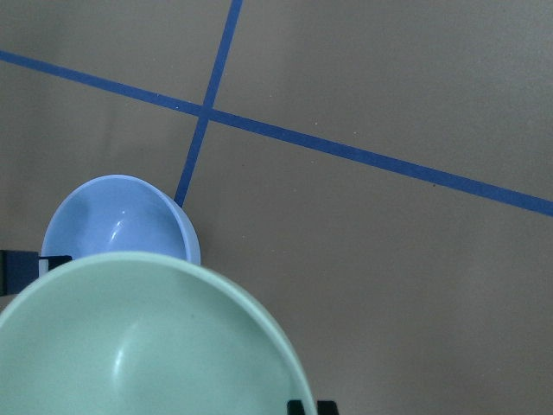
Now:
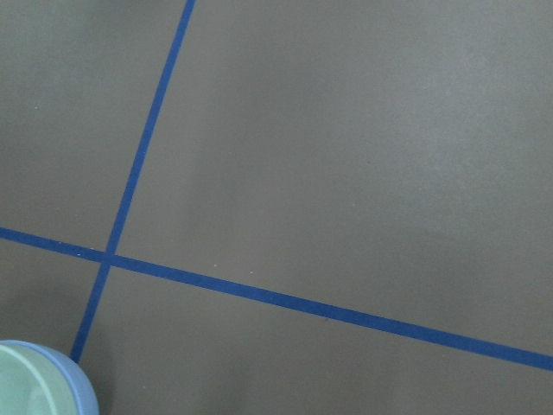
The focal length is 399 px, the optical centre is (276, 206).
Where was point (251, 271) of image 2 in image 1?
[354, 132]
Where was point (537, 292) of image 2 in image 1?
out of view
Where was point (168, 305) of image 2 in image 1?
[266, 162]
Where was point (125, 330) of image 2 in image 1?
[223, 183]
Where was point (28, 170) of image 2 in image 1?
[123, 18]
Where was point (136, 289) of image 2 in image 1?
[233, 144]
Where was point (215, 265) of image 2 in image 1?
[316, 124]
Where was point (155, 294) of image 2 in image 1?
[252, 150]
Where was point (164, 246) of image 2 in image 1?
[263, 102]
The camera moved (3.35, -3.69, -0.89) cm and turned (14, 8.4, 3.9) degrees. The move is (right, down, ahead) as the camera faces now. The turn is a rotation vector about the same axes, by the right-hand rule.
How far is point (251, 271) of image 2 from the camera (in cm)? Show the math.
In image 1: (354, 132)
Lens distortion: small
With the camera's turn undone = (354, 132) rotated by (-14, -8.4, -3.9) degrees = (292, 228)
Disparity in y = 228 - 271 = -43 px
Pixels from centre = 228 - 206 = 22 px
Depth = (focal length * move down - pixels from centre * move ahead) / disparity = (399 * (-3.69) - 22 * (-0.89)) / (-43) = (-1472.31 - (-19.58)) / (-43) = -1452.73 / (-43) = 33.8 cm
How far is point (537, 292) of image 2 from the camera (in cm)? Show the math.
In image 1: out of view, so can't triangulate
Depth by eye ~ 29.4 cm
